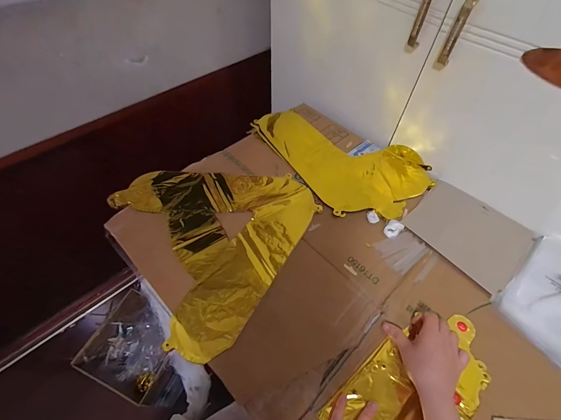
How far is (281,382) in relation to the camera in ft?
1.345

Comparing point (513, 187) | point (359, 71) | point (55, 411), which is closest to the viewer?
point (513, 187)

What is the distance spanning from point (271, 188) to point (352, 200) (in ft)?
0.560

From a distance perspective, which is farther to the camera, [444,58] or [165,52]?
[165,52]

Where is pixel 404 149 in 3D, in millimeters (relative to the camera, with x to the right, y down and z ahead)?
(296, -144, 679)

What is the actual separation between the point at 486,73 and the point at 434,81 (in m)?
0.083

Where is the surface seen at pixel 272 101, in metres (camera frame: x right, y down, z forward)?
(-0.028, -0.382, 0.997)

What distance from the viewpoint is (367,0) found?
22.54 inches

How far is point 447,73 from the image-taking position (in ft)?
1.762

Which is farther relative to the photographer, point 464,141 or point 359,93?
point 359,93

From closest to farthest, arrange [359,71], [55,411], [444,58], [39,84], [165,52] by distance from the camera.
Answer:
[39,84], [444,58], [359,71], [165,52], [55,411]

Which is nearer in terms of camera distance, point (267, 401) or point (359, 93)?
point (267, 401)

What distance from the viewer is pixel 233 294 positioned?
47.5 cm

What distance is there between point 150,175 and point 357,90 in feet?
1.715

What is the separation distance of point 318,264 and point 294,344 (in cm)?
13.9

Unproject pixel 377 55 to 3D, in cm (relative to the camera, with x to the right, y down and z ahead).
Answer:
(21.0, -33.6, 61.6)

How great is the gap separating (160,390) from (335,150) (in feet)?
2.880

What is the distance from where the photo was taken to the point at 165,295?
26.58 inches

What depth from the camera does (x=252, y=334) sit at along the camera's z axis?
0.443 metres

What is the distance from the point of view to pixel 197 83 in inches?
35.51

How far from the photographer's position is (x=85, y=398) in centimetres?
118.3

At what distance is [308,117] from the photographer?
765mm

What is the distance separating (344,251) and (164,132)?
674 mm
